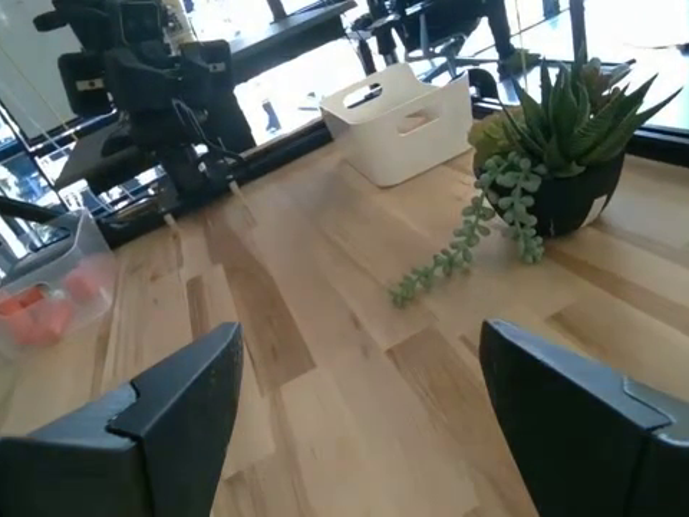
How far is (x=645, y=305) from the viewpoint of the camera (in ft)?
0.916

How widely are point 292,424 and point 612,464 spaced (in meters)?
0.249

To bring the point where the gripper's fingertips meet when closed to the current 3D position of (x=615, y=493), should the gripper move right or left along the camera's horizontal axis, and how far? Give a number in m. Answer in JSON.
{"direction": "right", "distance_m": 0.033}

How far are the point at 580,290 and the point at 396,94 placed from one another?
17.21 inches

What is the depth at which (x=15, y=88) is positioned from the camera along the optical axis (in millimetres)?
2605

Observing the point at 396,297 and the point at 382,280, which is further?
the point at 382,280

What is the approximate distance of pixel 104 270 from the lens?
556 mm

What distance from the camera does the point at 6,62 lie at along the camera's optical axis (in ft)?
8.327

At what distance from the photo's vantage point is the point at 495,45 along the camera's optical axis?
3515 millimetres

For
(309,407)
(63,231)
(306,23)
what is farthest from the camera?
(306,23)

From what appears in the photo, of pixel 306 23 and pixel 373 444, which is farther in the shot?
pixel 306 23

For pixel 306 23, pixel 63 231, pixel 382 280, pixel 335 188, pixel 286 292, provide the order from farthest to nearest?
pixel 306 23 → pixel 63 231 → pixel 335 188 → pixel 286 292 → pixel 382 280

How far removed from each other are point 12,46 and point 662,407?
3.339 metres

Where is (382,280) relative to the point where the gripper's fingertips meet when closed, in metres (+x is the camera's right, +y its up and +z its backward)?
(0.026, 0.000, -0.278)

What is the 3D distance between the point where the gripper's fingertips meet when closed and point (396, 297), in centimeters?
24.8

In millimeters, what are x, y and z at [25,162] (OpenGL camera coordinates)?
(-2227, 665, -3105)

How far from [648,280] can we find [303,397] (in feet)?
0.752

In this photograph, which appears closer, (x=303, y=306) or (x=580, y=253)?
(x=580, y=253)

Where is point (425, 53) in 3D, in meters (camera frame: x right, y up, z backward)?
(0.603, 1.534, -3.508)

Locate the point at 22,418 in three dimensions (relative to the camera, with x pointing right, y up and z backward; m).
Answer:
(-0.288, -0.143, -0.397)

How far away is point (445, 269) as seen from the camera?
360 mm

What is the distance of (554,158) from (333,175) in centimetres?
35.0

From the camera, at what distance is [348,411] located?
0.287 meters

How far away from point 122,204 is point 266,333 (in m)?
0.571

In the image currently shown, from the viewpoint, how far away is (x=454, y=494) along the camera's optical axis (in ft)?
0.737

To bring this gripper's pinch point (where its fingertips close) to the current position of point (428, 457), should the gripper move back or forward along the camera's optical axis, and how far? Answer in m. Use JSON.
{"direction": "forward", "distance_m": 0.136}

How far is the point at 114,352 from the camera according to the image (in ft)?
1.431
